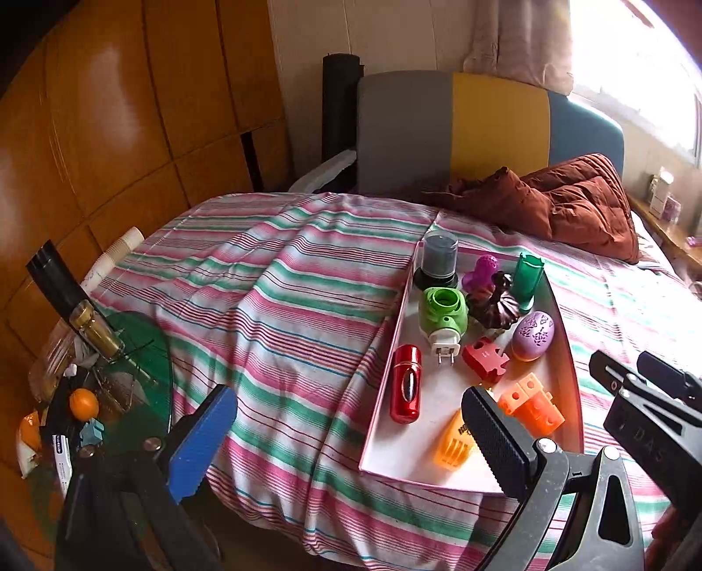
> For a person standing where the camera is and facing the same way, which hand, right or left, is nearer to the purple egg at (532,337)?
Right.
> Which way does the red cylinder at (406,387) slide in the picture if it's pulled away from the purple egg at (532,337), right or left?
Left.
